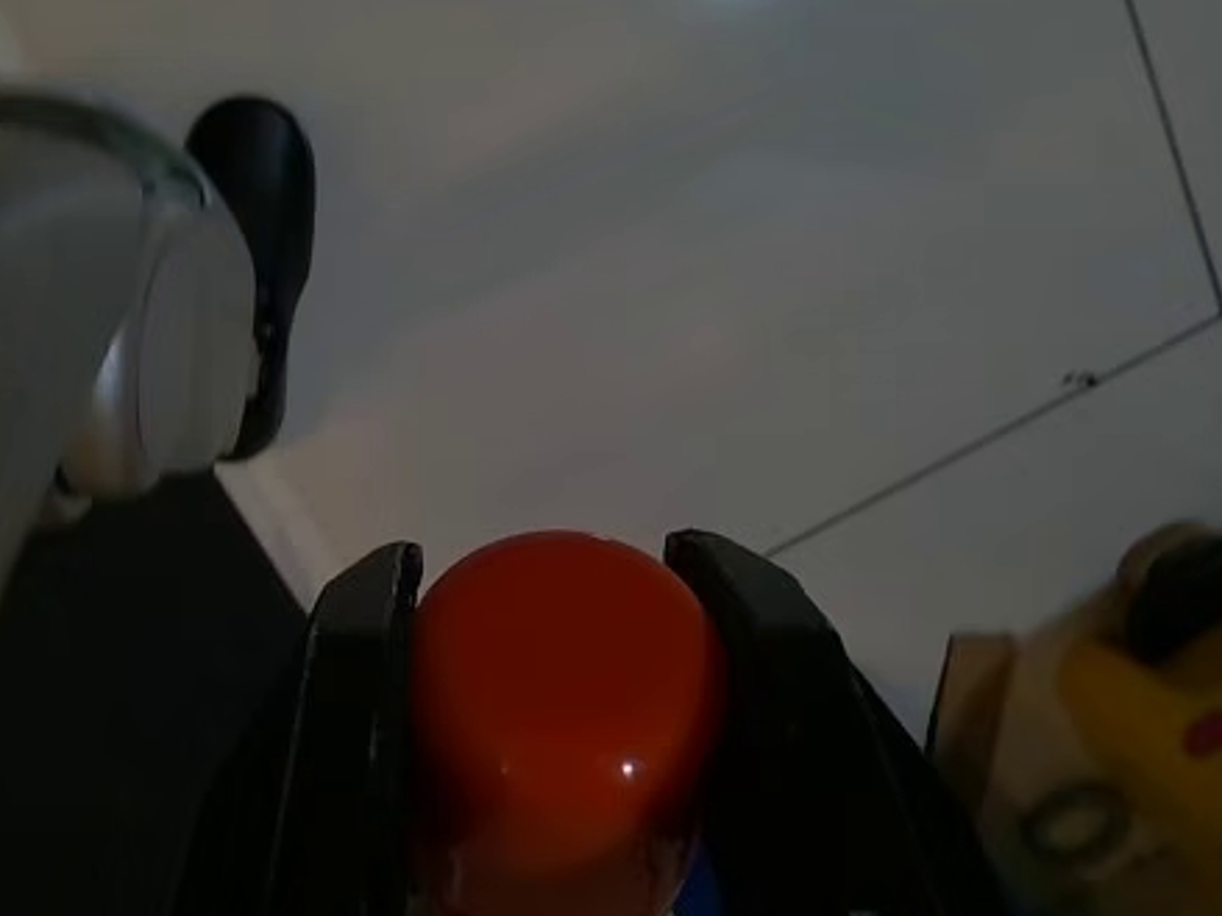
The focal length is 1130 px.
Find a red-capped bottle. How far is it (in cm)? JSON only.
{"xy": [558, 739], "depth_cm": 7.8}
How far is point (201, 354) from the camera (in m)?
0.342
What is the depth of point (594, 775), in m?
0.077
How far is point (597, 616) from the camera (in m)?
0.085
